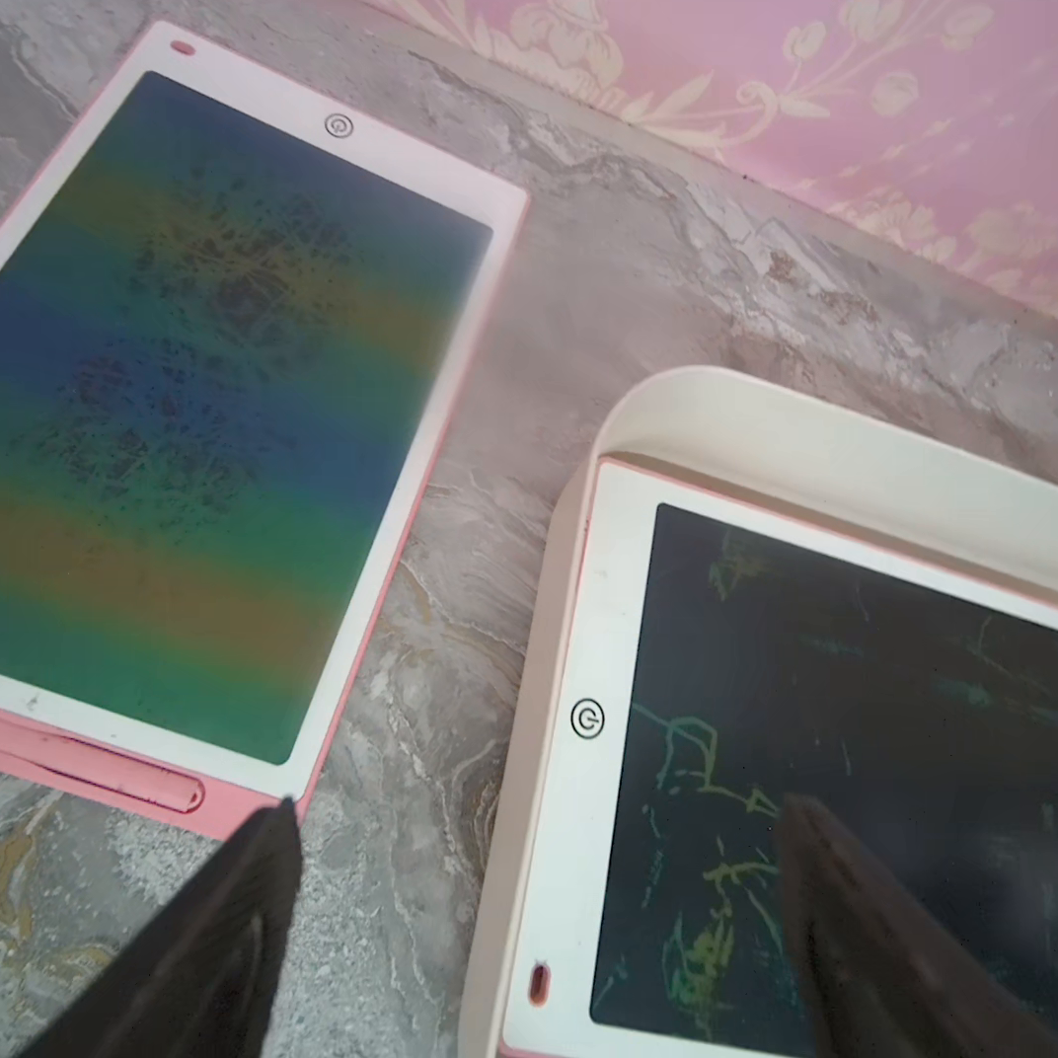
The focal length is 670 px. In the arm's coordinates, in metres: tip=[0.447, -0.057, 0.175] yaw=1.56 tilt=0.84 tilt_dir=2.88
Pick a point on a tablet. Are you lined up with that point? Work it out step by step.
Tablet: at (95, 527)
Going straight down, the gripper lands at: (419, 758)
Offset right in the image ≈ -0.119 m
Offset up in the image ≈ 0.074 m
Image right, in the arm's axes = (cos(yaw), sin(yaw)) = (cos(1.56), sin(1.56)) = (0.011, 1.000)
Image up, in the arm's axes = (-sin(yaw), cos(yaw)) = (-1.000, 0.011)
Move = offset right × image right + offset up × image up = -0.119 × (0.011, 1.000) + 0.074 × (-1.000, 0.011) = (-0.075, -0.118) m
New position = tip + move = (0.447, -0.057) + (-0.075, -0.118) = (0.372, -0.175) m
Length of the move = √((-0.075)² + (-0.118)²) = 0.140 m
Lined up (within 0.02 m)? 0.140 ≥ 0.02, so no
